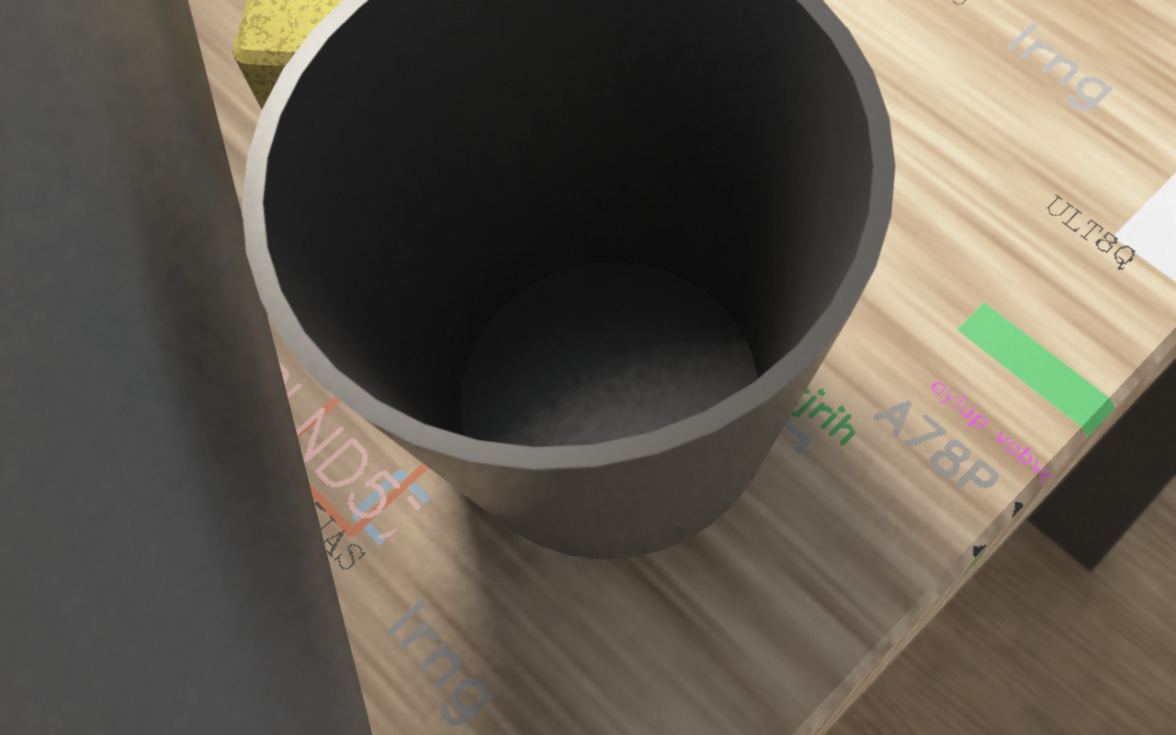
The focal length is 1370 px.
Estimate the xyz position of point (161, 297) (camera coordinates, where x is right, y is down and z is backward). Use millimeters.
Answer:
(-62, -10, -199)

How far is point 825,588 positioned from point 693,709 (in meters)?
0.033

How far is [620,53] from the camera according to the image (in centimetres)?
23.0

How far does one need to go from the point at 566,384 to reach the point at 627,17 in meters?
0.076

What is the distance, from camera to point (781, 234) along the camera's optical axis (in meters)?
0.235

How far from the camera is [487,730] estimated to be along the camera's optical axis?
0.805 feet

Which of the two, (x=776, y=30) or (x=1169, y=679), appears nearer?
(x=776, y=30)

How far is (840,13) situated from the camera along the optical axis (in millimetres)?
303

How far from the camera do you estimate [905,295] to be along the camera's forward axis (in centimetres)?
27.3

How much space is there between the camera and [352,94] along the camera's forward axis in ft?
0.702

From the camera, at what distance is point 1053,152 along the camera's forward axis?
0.931 ft

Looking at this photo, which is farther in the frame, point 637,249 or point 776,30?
point 637,249

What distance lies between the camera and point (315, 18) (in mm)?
273

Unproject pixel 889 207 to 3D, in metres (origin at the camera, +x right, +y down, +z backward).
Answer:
(0.041, -0.022, -0.184)

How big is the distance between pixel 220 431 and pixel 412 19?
0.071m

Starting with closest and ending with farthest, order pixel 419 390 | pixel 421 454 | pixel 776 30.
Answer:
pixel 421 454, pixel 776 30, pixel 419 390

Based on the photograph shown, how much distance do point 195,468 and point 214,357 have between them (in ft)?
0.127

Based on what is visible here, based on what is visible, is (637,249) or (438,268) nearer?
(438,268)

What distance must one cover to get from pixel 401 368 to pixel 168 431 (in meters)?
0.063

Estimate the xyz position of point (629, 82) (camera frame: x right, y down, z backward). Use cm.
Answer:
(0.7, -4.9, -23.5)

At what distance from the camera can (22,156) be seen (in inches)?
6.14

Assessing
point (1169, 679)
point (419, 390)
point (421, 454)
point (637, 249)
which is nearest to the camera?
point (421, 454)

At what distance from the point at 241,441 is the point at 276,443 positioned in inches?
1.12
